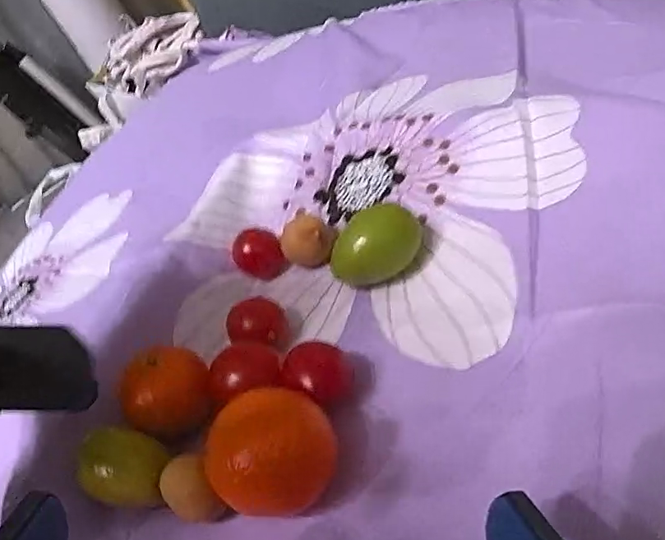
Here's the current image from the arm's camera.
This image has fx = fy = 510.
camera-to-surface at x=532, y=248 distance: 20 centimeters
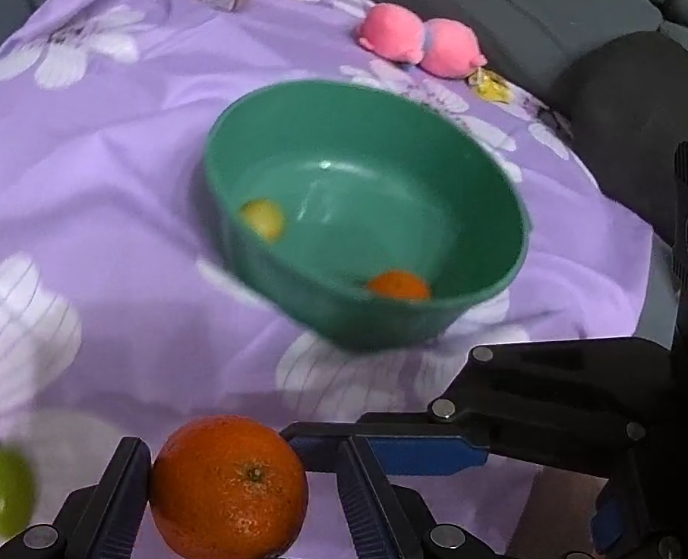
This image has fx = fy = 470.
camera-to-surface at x=104, y=370 distance: 22 centimeters
